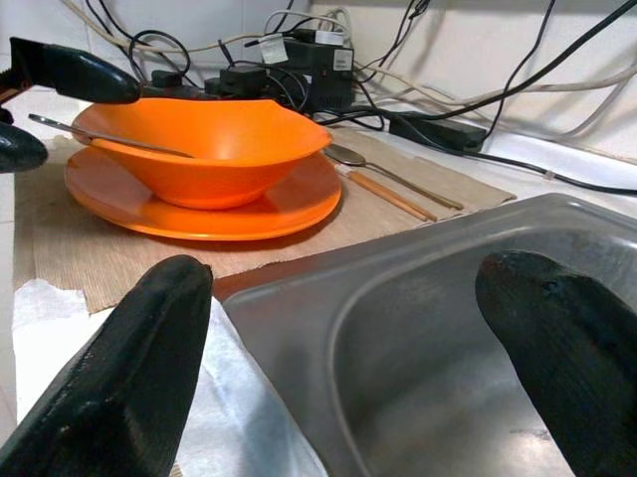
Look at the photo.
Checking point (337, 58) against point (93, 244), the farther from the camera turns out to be point (337, 58).
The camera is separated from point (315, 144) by 29.4cm.
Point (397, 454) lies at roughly 32.3cm from the camera.
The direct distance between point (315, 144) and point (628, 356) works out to 25.3cm.
